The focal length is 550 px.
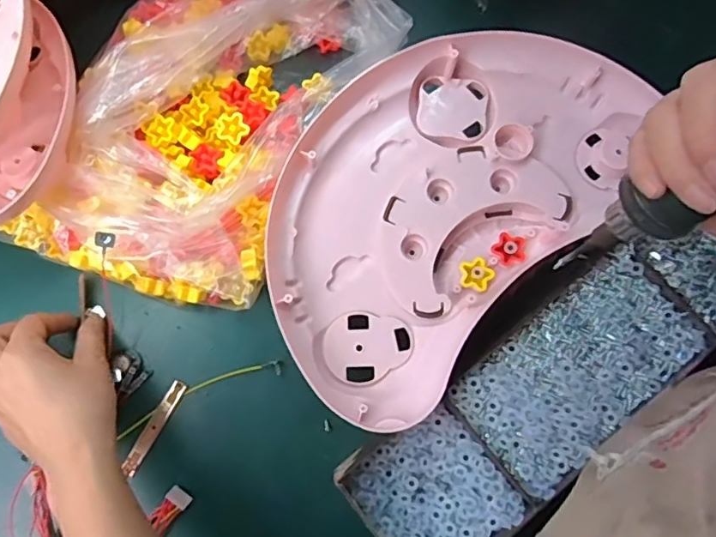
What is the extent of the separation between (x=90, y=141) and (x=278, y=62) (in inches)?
7.28

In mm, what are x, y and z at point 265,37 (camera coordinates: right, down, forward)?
(-85, -212, 503)

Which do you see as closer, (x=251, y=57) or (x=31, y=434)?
(x=31, y=434)

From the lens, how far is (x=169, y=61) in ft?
1.448

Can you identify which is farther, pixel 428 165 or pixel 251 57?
pixel 251 57

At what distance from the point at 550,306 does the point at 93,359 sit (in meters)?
0.341

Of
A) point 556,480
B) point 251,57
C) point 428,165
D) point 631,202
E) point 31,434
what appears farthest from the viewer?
point 251,57

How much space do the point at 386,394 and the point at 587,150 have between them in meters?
0.255

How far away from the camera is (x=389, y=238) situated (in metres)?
0.433

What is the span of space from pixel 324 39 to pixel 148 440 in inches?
14.81

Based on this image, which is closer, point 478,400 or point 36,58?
point 478,400

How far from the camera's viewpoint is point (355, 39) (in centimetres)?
49.1

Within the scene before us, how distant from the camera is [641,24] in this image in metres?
0.641

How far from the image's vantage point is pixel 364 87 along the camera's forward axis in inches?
17.50

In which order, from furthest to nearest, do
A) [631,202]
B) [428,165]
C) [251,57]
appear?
[251,57] → [428,165] → [631,202]

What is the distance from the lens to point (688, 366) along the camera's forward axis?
423 mm

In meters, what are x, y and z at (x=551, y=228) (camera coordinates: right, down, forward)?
(0.151, -0.031, 0.443)

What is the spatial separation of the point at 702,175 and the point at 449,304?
20.0 centimetres

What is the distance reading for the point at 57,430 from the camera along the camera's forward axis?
0.340 meters

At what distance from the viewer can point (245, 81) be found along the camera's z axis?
1.597 feet

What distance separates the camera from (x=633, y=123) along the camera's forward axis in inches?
17.80

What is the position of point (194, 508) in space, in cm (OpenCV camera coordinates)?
(-12.6, 18.4, 41.7)

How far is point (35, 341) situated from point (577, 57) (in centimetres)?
46.0
